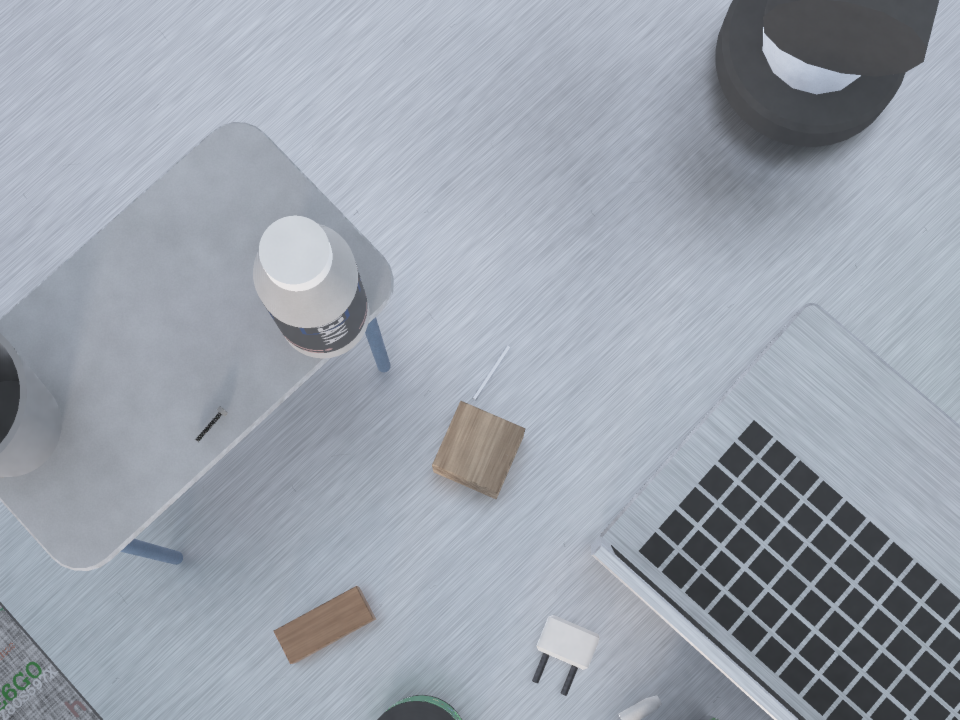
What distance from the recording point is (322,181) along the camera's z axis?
100.6 cm

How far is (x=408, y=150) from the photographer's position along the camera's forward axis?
3.312 ft

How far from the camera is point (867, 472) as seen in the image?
0.961 metres

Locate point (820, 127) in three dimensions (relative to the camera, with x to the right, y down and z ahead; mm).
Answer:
(218, -149, 978)

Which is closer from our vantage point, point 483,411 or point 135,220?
point 135,220

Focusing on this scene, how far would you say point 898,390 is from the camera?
97.0cm

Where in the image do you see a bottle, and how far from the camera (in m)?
[311, 287], 0.656 m

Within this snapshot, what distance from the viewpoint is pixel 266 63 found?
1.020m

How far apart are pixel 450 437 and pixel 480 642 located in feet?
0.432

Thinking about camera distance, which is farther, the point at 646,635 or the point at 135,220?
the point at 646,635

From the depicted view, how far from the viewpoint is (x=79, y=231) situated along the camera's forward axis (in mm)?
999

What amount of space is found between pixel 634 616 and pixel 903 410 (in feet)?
0.703

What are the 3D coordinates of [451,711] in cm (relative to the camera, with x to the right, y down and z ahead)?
(-1.7, 20.4, 89.0)

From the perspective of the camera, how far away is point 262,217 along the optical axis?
0.784 metres

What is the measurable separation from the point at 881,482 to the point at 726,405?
0.108 meters

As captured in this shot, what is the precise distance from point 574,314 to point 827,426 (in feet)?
0.575

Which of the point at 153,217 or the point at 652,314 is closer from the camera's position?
the point at 153,217

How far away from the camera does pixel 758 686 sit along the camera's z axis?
2.470 ft
